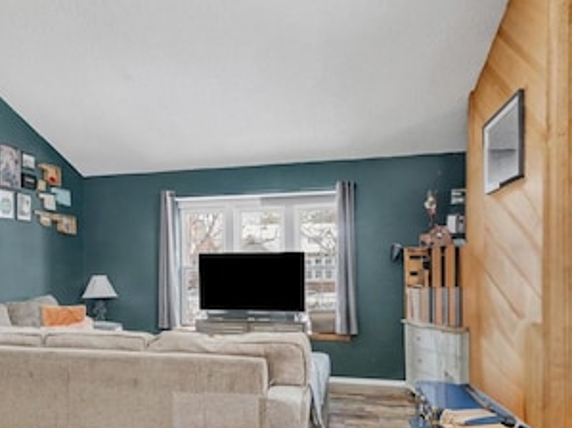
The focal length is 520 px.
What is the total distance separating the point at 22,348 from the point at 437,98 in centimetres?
387

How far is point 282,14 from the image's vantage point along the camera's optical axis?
3.72 meters

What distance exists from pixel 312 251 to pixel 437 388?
2248 millimetres

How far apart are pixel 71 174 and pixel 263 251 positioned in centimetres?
241

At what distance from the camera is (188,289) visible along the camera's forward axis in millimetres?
6014

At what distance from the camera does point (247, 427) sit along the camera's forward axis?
2.18 m

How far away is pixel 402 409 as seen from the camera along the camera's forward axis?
464 centimetres

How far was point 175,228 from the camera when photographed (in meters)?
5.87

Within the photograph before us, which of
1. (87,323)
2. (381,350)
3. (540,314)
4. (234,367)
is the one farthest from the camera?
(381,350)

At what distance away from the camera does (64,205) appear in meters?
5.54

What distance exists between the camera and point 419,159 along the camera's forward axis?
5.79 m

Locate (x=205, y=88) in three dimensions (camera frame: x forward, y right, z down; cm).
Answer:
(446, -72, -105)

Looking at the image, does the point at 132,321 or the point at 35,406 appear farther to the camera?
the point at 132,321

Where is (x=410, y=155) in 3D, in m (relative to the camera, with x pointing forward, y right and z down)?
(5.79, 1.16, -0.55)

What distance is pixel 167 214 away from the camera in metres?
5.84

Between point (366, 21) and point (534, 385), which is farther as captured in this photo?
point (366, 21)

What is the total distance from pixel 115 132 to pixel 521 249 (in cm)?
364

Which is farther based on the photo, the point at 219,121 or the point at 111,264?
the point at 111,264

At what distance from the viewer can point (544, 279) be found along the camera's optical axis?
8.96ft

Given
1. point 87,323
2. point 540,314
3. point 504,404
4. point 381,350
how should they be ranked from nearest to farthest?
point 540,314
point 504,404
point 87,323
point 381,350

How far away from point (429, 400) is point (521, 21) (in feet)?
7.77

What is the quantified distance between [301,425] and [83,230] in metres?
4.65

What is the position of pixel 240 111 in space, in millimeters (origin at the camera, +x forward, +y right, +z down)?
(4826, -468, -909)
